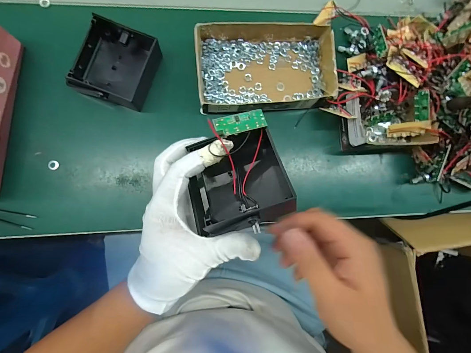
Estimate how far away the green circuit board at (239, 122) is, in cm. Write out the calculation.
Endpoints: (214, 128), (264, 117)
Physical span ≈ 4.6 cm
Span in pixels = √((264 - 214)² + (128 - 117)²) = 51 px
Focal length ≈ 250 px
Depth = focal length · physical span / span in pixels = 250 · 4.6 / 51 = 22.5 cm
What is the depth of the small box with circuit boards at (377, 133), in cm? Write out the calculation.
Endpoints: (340, 127), (430, 116)
Physical span ≈ 12.1 cm
Span in pixels = √((430 - 340)² + (127 - 116)²) = 91 px
Depth = focal length · physical span / span in pixels = 250 · 12.1 / 91 = 33.2 cm
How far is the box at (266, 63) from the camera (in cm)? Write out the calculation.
Endpoints: (196, 68), (336, 63)
Physical span ≈ 18.8 cm
Span in pixels = √((336 - 196)² + (68 - 63)²) = 140 px
Depth = focal length · physical span / span in pixels = 250 · 18.8 / 140 = 33.6 cm
